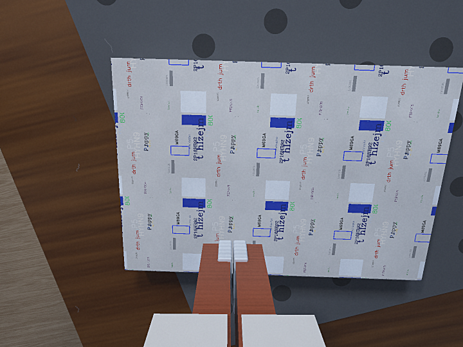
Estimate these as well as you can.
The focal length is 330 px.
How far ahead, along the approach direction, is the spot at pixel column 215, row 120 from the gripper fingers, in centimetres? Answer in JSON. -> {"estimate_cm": 7.1}
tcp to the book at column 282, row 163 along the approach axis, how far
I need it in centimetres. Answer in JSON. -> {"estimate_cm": 6.9}
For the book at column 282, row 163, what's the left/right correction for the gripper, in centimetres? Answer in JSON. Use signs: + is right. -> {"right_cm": 3.2}
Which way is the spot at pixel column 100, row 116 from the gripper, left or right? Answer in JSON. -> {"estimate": "left"}
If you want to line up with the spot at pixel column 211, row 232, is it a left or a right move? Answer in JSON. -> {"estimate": "left"}
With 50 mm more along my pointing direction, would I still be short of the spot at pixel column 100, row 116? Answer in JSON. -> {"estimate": true}
